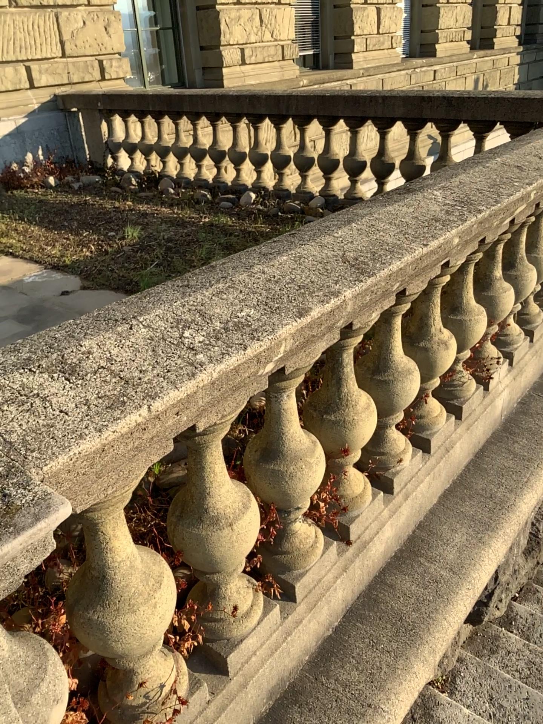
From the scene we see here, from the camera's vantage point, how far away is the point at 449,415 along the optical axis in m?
2.19

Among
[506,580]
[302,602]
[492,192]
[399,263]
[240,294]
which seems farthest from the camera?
[506,580]

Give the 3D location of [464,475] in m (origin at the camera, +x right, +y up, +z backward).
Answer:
(0.73, -0.46, -2.27)

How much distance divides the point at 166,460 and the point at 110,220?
343 cm

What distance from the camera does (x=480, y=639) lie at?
246cm

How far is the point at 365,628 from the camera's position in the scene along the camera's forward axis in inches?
66.3

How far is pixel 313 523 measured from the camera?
1694 mm

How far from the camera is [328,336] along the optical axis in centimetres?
128

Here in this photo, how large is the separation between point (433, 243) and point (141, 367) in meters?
0.83

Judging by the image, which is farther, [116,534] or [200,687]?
[200,687]

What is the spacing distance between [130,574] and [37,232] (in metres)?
3.84

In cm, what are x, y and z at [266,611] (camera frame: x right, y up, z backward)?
(-1, -63, -147)

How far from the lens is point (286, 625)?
59.6 inches

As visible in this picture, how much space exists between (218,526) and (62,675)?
383mm

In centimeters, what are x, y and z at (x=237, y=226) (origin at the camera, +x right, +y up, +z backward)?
(-23, 89, -417)

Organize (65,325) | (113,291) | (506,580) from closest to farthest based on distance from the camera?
(65,325)
(506,580)
(113,291)

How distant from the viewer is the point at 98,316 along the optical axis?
1005 millimetres

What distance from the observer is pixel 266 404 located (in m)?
1.40

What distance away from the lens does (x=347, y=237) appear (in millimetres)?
1334

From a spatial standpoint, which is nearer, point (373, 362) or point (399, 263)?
point (399, 263)

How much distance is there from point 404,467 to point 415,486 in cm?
11

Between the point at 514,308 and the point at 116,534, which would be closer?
the point at 116,534

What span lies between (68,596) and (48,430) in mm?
500
